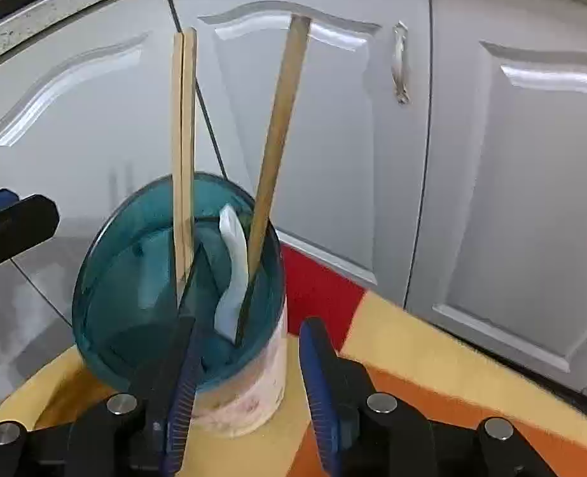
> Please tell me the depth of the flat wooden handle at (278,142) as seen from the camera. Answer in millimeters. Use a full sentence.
In camera coordinates, the flat wooden handle at (278,142) has a depth of 173 mm.
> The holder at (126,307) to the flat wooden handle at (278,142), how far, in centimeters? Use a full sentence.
The holder at (126,307) and the flat wooden handle at (278,142) are 13.7 cm apart.
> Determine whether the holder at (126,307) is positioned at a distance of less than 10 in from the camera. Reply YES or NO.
YES
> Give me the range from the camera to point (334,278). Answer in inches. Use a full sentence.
From where the picture was taken, point (334,278) is about 13.3 in away.
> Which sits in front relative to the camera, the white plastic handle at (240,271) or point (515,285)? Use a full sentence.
In the comparison between the white plastic handle at (240,271) and point (515,285), the closer to the camera is the white plastic handle at (240,271).
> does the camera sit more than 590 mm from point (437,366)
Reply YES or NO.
NO
